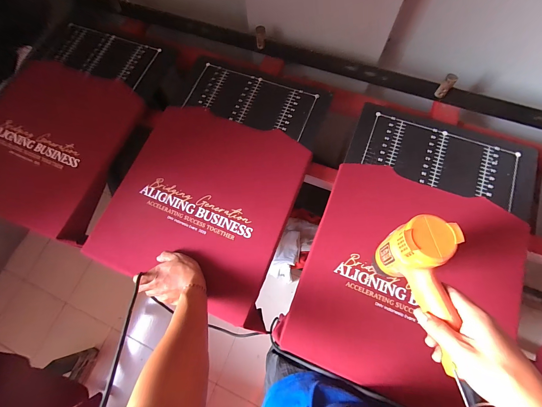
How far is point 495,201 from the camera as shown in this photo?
1.823 feet

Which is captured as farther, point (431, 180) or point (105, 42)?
point (105, 42)

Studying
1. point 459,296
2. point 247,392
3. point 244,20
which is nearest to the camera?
point 459,296

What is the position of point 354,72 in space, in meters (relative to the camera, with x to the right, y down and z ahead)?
(0.219, -0.344, 0.664)

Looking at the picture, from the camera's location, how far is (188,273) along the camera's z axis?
0.494 metres

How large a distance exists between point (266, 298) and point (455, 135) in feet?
3.261

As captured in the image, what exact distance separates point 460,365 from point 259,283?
0.334 meters

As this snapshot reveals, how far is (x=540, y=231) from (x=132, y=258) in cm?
97.9

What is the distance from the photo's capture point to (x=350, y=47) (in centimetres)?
65.1

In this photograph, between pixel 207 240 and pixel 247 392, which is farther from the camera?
pixel 247 392

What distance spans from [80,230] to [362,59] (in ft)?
2.777

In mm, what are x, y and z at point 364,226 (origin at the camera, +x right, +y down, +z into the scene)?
(203, 50, 550)

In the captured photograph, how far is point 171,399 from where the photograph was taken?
26.2cm

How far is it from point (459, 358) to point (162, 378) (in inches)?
12.73

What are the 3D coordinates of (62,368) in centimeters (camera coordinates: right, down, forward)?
(-97.4, 77.1, 118.0)

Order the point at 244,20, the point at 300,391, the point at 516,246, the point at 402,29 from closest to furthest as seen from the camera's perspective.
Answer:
the point at 300,391
the point at 516,246
the point at 402,29
the point at 244,20

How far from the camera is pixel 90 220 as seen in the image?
653mm

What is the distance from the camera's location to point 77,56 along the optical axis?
750 millimetres

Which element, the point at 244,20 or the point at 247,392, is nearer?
the point at 244,20

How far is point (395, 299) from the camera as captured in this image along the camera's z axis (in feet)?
1.638

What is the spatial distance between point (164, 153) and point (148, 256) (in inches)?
9.80

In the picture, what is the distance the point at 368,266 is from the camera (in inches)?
20.55

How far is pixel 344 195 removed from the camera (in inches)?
22.19
